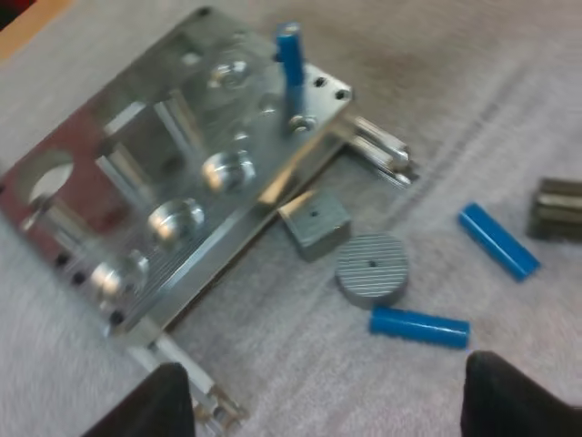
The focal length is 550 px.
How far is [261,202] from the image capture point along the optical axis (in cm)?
40.1

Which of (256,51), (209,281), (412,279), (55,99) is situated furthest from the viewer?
(55,99)

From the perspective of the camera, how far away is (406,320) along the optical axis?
1.213 feet

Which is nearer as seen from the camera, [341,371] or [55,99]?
[341,371]

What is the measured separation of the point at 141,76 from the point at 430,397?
13.26 inches

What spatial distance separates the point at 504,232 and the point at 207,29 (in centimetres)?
29.5

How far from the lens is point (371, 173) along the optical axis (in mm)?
448

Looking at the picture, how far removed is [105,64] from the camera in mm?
566

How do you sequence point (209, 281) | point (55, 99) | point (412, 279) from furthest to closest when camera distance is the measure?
point (55, 99), point (209, 281), point (412, 279)

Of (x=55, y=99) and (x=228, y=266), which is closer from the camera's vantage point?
(x=228, y=266)

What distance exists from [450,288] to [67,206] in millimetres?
287

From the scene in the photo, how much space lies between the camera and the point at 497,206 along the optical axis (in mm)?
414

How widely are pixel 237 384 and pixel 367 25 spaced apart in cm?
34.7

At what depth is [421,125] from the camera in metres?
0.461

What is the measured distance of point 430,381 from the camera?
0.365 meters

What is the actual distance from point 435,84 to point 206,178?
0.216 meters

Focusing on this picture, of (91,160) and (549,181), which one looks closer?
(549,181)

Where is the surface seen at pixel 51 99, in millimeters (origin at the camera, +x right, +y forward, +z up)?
(-250, 556, 128)

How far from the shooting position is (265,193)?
39.9 centimetres

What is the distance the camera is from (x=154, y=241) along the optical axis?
38.9 centimetres

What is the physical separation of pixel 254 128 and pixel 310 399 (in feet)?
0.654

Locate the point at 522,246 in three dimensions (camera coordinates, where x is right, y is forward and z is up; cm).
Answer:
(15.2, 38.4, -1.2)

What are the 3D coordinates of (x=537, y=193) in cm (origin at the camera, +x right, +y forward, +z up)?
(16.3, 38.6, 2.4)
